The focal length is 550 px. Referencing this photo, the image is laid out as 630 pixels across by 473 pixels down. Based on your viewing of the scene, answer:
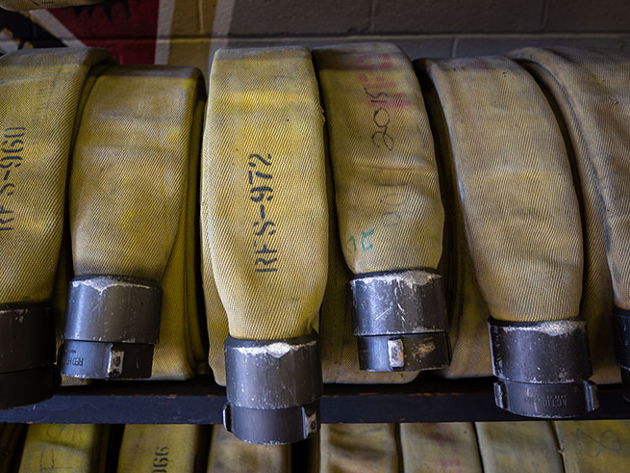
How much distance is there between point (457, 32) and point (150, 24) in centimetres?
81

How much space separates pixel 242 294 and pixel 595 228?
0.47 meters

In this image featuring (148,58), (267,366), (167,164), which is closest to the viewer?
(267,366)

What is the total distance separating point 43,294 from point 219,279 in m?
0.22

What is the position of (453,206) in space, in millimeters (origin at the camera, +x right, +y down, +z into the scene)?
(188, -42, 776)

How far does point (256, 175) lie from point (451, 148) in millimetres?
298

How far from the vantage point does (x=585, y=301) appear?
758mm

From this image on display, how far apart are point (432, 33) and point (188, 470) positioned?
3.91 feet

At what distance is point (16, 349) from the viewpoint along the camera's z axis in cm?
61

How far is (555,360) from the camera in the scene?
2.20ft

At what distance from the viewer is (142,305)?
626mm

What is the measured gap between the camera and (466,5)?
1435 mm

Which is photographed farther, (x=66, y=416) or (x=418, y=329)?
(x=66, y=416)

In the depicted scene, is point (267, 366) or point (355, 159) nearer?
point (267, 366)

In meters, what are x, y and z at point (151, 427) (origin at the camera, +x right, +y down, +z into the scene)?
(-0.31, 0.36, 1.03)

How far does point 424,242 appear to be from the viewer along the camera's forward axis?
664 millimetres

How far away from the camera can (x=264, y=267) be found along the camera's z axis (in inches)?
24.7

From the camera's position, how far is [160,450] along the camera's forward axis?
3.29 feet

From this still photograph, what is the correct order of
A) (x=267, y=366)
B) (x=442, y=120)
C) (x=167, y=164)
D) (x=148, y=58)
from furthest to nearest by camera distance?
(x=148, y=58)
(x=442, y=120)
(x=167, y=164)
(x=267, y=366)

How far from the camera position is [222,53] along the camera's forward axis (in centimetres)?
79

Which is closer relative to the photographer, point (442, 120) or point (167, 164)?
point (167, 164)

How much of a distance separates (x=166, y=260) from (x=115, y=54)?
3.20 ft

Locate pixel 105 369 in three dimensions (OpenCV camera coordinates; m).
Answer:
(-0.24, 0.15, 0.61)
